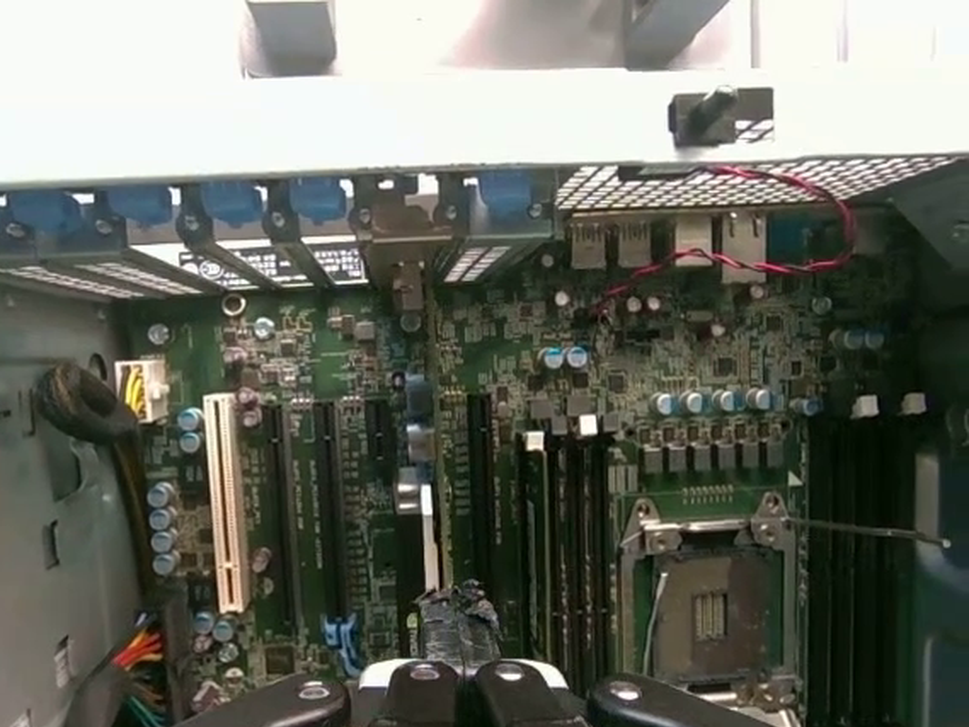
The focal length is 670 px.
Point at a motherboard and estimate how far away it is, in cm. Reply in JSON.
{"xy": [538, 438], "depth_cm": 25.5}
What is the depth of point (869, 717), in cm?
28.7
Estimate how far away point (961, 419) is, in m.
0.261
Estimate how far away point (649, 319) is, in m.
0.272
